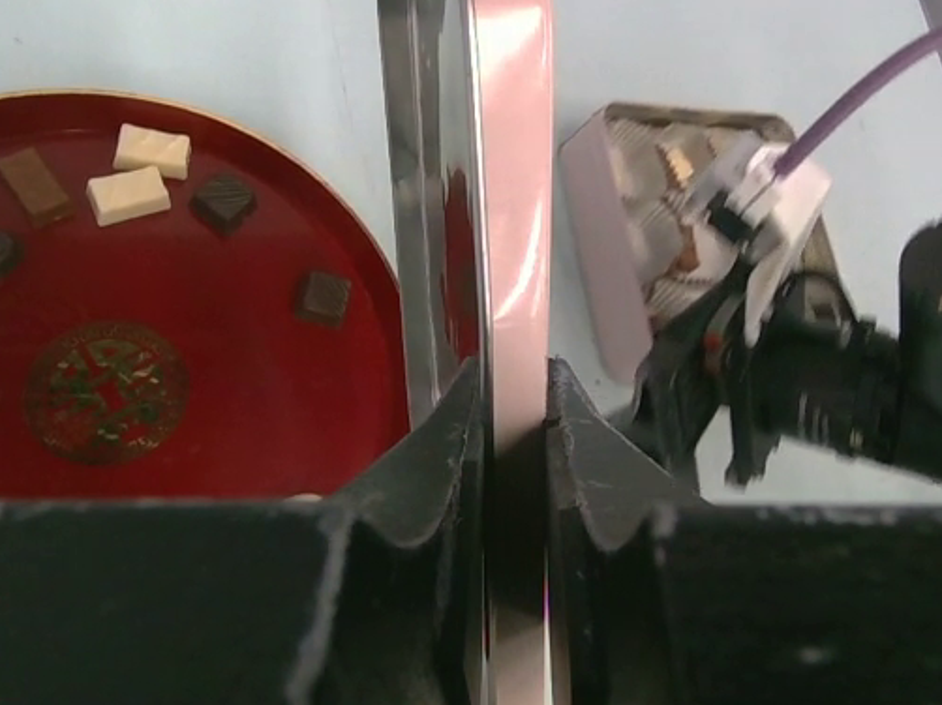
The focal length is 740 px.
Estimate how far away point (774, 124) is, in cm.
58.1
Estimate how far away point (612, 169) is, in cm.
47.0
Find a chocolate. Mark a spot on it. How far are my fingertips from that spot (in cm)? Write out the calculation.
Where the fingertips would meet: pixel (517, 370), depth ≈ 14.9 cm
Chocolate: pixel (21, 169), depth ≈ 34.6 cm
Forward = object depth - fingertip depth = 34.6 - 14.9 = 19.7 cm
Right of the fingertips ≈ -23.9 cm
Down from the fingertips ≈ -7.2 cm
Total distance = √(forward² + right² + down²) = √(19.7² + (-23.9)² + (-7.2)²) = 31.8 cm
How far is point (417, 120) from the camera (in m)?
0.215
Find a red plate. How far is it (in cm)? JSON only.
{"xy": [147, 351], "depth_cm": 36.0}
